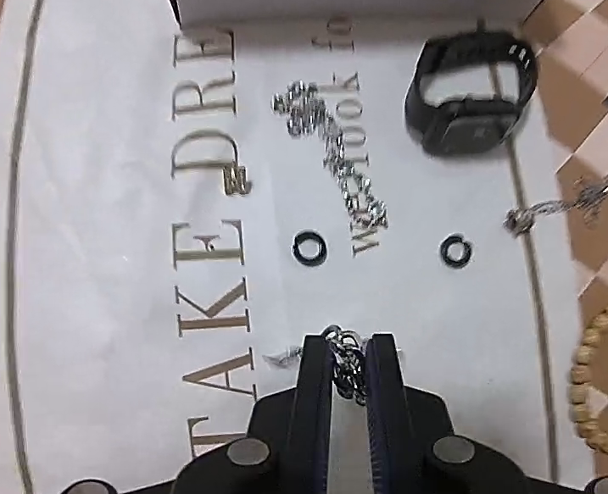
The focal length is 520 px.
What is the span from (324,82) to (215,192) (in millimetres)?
70

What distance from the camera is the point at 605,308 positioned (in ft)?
0.718

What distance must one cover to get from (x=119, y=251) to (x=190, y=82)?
80 mm

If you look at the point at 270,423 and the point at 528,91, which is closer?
the point at 270,423

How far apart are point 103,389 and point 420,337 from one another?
0.131 metres

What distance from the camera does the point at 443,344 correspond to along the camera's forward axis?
0.688 ft

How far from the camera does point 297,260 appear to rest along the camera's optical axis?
0.211 meters

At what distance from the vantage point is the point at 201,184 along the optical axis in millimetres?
213

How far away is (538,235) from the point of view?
0.223 m

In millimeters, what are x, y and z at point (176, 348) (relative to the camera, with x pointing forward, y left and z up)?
(199, 50, -40)

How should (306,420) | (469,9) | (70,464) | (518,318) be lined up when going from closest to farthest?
(306,420) < (70,464) < (518,318) < (469,9)

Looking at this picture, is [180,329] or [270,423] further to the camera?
[180,329]

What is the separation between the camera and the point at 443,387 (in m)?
0.206

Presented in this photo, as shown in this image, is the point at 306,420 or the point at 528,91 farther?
the point at 528,91

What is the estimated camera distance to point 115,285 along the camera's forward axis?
7.94 inches

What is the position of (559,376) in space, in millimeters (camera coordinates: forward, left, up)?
(212, -115, -61)

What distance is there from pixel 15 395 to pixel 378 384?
16.4cm

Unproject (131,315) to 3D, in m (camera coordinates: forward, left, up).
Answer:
(0.200, 0.069, -0.028)

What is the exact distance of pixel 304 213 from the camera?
0.215 m

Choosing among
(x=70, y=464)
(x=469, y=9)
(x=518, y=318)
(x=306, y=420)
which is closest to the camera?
(x=306, y=420)

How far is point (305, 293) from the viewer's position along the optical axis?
20.8cm

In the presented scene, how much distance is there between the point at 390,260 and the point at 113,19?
0.569 feet

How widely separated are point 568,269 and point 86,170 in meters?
0.222
